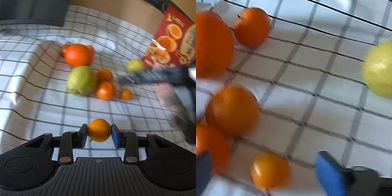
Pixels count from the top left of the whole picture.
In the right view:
Operator: depth of the tiny round orange kumquat-like fruit at (270, 170)
Robot: about 189 millimetres
Operator: The tiny round orange kumquat-like fruit at (270, 170) width?
Robot: about 32 millimetres
